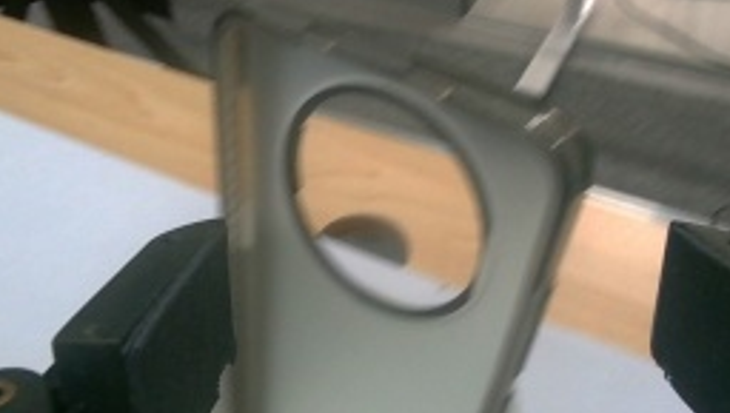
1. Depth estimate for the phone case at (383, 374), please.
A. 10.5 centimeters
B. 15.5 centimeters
B. 15.5 centimeters
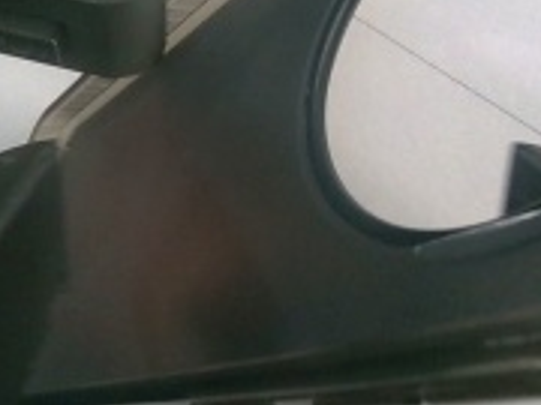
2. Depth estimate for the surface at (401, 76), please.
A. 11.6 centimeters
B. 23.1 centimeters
B. 23.1 centimeters
